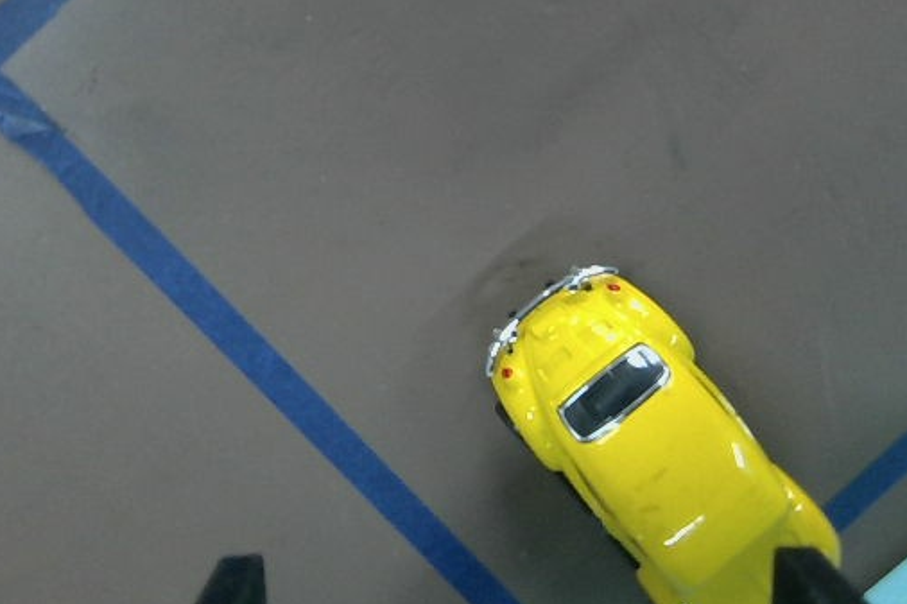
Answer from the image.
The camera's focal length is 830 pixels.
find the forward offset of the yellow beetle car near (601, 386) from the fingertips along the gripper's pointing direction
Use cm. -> 3.4
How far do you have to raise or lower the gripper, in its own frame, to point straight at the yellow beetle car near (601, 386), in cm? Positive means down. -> -2.9
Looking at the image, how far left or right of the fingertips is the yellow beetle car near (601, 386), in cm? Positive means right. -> +2.2
